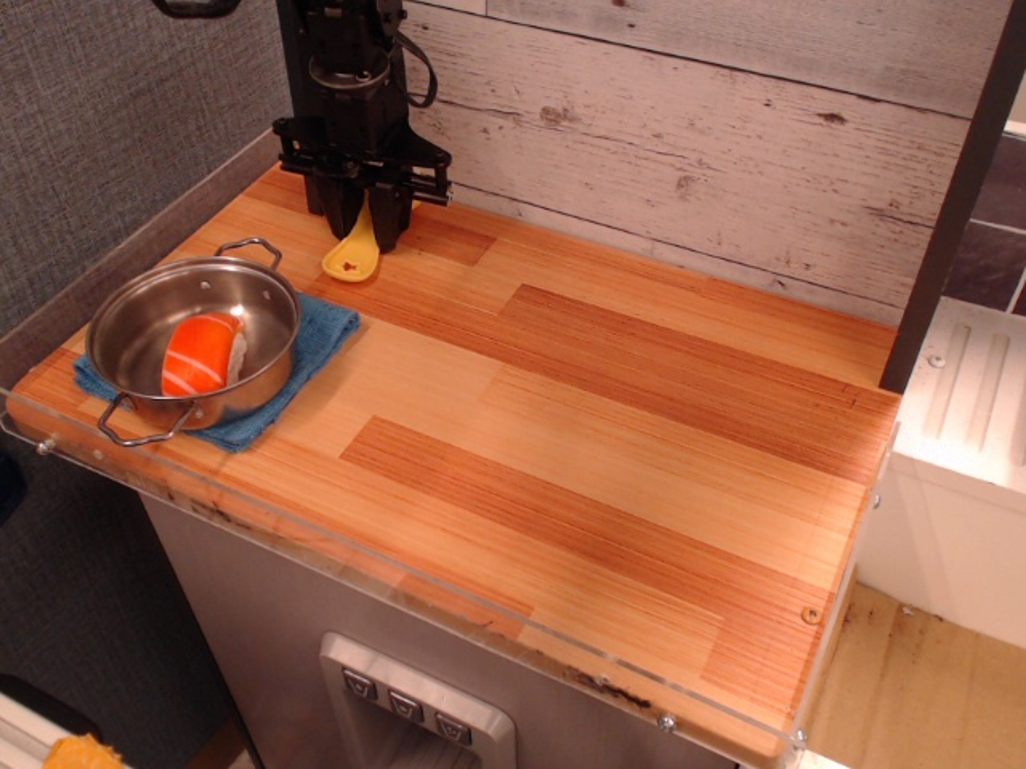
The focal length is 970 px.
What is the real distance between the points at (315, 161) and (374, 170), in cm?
3.3
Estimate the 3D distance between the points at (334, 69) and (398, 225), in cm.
9.6
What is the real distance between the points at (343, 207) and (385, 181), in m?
0.044
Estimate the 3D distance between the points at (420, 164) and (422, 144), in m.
0.015
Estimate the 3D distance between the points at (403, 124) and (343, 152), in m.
0.040
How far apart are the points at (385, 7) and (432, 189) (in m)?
0.099
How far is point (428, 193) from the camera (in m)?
0.532
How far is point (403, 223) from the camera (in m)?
0.573
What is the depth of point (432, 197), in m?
0.534
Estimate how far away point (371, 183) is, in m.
0.542
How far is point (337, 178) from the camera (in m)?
0.540
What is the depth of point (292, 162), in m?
0.550
